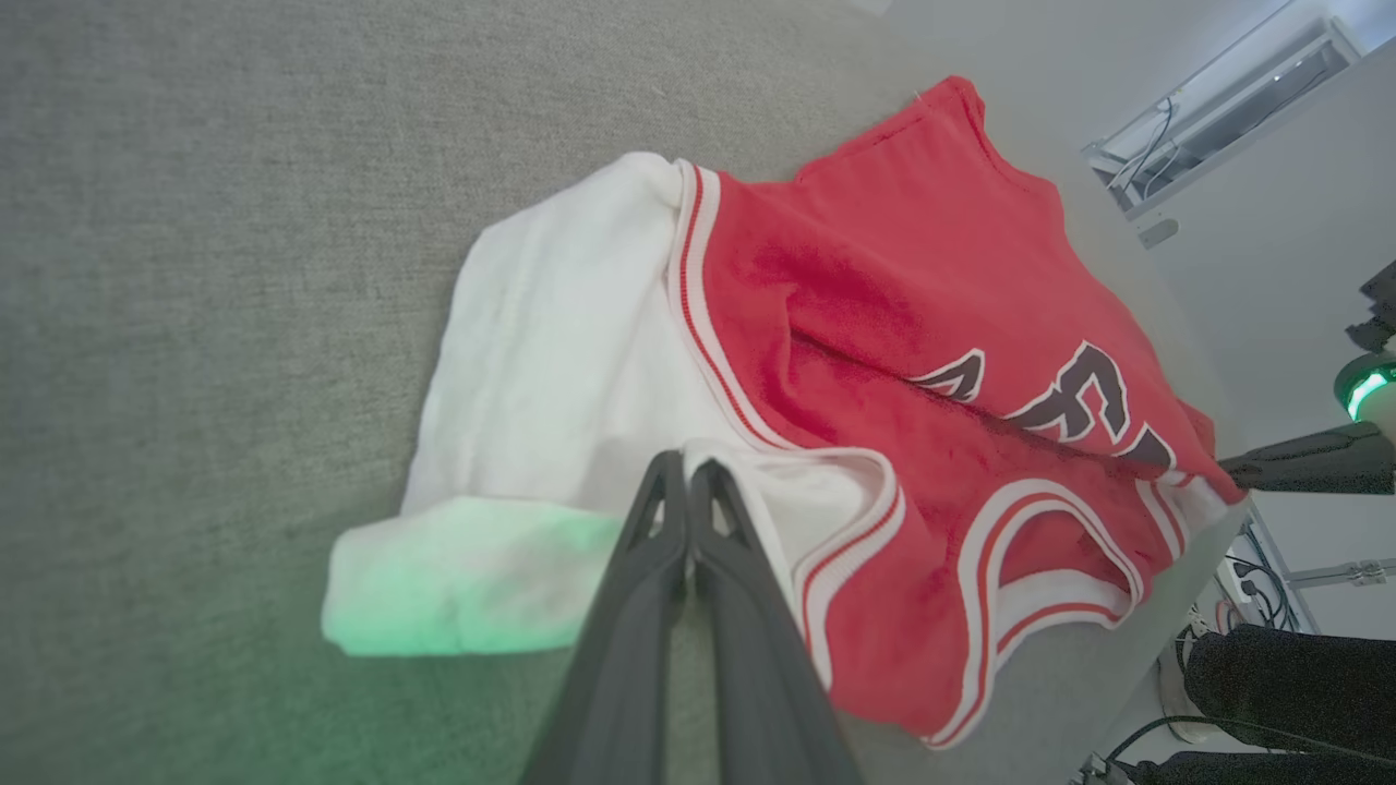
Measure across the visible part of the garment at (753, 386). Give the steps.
True span: about 19.0 cm
Edge pixels: (596, 172), (986, 703)
Span in pixels = sqrt((986 - 596)^2 + (703 - 172)^2) = 659 px
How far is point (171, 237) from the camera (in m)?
0.106
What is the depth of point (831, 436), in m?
0.159
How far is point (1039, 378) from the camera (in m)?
0.206
